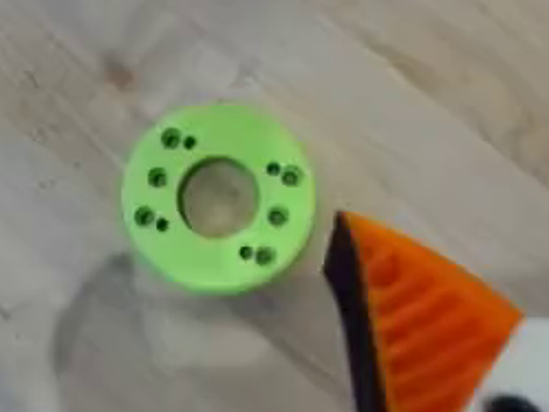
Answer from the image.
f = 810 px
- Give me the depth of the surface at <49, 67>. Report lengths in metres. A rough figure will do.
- Close to 0.39 m.
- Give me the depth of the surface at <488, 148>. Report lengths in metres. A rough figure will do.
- Close to 0.40 m.
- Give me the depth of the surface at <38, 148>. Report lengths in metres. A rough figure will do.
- Close to 0.39 m.
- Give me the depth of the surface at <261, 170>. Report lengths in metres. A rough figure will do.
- Close to 0.37 m.
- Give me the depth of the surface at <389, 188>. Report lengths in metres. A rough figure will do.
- Close to 0.40 m.
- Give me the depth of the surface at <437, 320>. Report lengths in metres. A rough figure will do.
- Close to 0.16 m.
